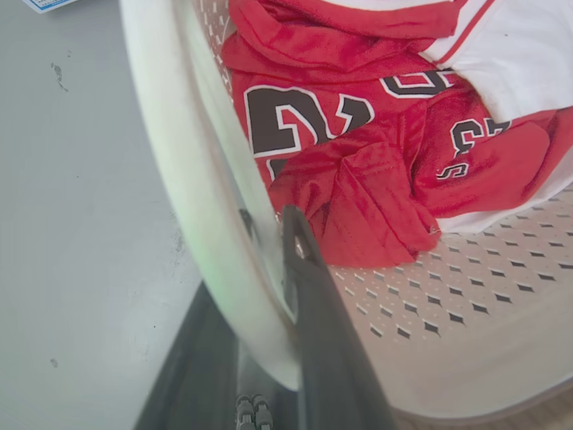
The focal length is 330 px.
- Is the surface at (337, 55) nearer the camera than the surface at (77, 365) is? (yes/no)
- Yes
- Determine whether the surface at (352, 116) is located at a distance greater than 10 cm from the camera. (yes/no)
- Yes
- Camera-to-surface at (96, 262) range? (Unit: centimetres)
- 27 cm.
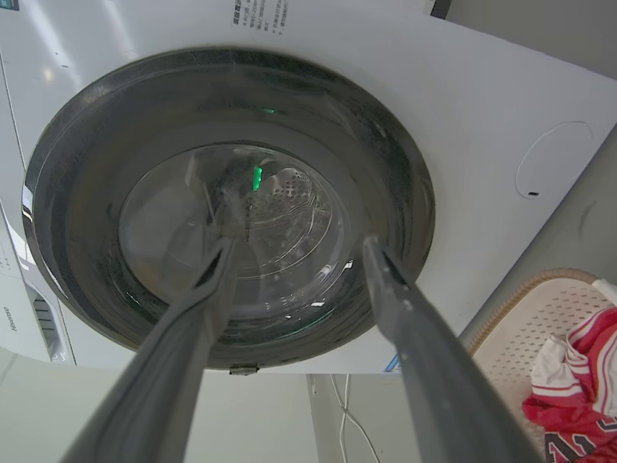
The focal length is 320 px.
- Is the surface at (512, 77) nearer the camera than the surface at (395, 289) is? (yes/no)
- No
- Determine whether the surface at (553, 285) is located at a distance greater than 20 cm from the camera. (yes/no)
- Yes
- Camera-to-surface at (6, 22) range? (Unit: centimetres)
- 26 cm.
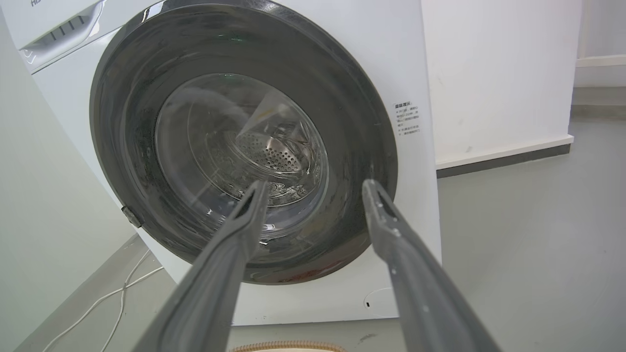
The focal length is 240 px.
- Is the surface at (553, 232) nearer the camera than the surface at (466, 187) is? (yes/no)
- Yes
- Determine whether the surface at (315, 42) is located at a distance greater than 20 cm from the camera. (yes/no)
- Yes
- Camera-to-surface at (418, 124) range? (Unit: centimetres)
- 34 cm.
